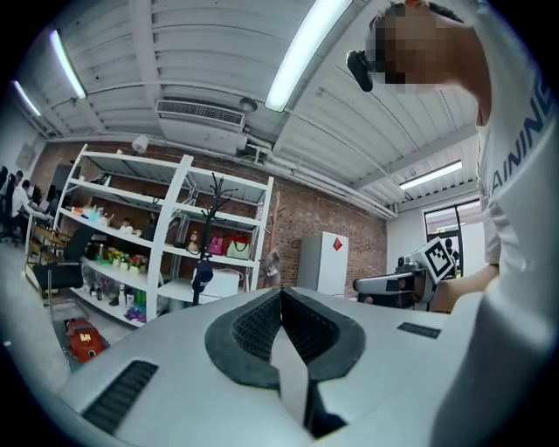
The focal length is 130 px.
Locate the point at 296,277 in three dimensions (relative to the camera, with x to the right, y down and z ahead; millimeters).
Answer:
(268, 963, 2158)

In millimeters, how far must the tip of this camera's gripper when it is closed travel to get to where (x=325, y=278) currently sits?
1782

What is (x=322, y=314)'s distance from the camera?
0.217 ft

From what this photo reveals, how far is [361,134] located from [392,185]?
1.854 metres

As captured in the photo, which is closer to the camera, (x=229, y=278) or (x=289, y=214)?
(x=229, y=278)

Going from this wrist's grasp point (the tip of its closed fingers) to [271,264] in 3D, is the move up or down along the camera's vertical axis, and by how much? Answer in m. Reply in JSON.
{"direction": "down", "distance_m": 0.298}

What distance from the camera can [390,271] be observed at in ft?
10.200

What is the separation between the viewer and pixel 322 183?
2368 millimetres

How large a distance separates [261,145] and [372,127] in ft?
5.513

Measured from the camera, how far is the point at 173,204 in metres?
1.098

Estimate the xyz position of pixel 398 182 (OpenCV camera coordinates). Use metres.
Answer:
(2.728, -0.892, 2.397)

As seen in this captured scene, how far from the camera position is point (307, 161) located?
242.3cm

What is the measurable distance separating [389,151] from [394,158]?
0.228 m

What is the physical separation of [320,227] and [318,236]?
754 mm

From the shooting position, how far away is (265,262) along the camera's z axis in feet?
3.349

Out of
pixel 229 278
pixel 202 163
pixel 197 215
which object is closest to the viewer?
pixel 229 278

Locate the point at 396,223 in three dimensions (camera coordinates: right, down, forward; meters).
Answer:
(3.575, 0.056, 3.341)

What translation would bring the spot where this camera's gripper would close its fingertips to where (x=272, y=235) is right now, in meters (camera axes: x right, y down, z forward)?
(-0.089, 0.075, 1.089)

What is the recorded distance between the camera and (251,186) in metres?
1.456

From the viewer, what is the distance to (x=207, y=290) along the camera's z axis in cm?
112.7

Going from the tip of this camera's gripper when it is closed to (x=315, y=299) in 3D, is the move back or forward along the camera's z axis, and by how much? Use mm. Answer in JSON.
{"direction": "back", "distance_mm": 20}

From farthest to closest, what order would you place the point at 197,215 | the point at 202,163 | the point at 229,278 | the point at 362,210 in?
the point at 362,210
the point at 202,163
the point at 197,215
the point at 229,278

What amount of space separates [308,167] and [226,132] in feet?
5.500

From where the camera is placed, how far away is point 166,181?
1554 millimetres

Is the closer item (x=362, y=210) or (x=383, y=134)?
(x=383, y=134)

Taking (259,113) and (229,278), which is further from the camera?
(259,113)

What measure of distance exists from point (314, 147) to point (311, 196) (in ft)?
3.120
